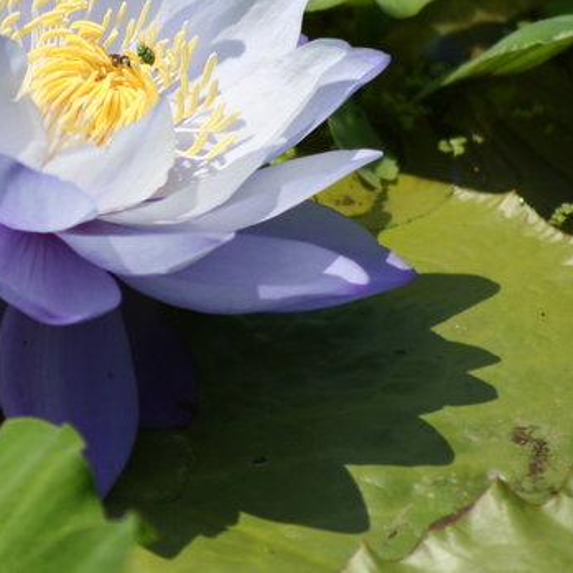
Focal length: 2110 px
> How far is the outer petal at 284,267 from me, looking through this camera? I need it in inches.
about 16.6in
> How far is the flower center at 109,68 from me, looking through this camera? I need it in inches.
about 17.7in
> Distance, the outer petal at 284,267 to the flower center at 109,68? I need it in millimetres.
about 60mm
